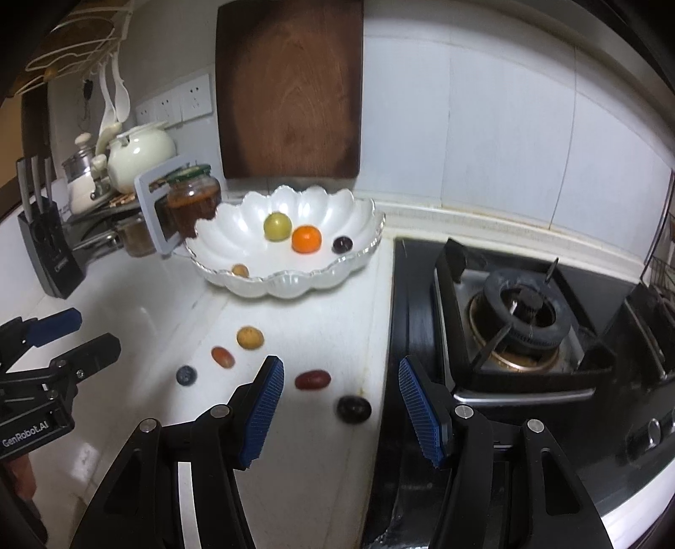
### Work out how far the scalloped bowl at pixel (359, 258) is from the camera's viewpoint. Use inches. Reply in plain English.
From the viewpoint of this photo, the scalloped bowl at pixel (359, 258) is 11.4 in away.

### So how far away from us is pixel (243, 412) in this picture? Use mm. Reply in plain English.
The camera sees pixel (243, 412) at a depth of 76 mm.

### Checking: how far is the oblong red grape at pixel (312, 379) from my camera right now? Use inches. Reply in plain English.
The range from the camera to the oblong red grape at pixel (312, 379) is 8.6 in.

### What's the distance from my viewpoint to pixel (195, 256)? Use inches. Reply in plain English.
The estimated depth of pixel (195, 256) from the camera is 11.7 in.

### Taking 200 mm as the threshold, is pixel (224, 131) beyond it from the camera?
yep

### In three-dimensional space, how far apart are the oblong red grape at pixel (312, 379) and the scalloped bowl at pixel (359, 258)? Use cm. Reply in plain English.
Going straight from the oblong red grape at pixel (312, 379) to the scalloped bowl at pixel (359, 258) covers 14.1 cm.

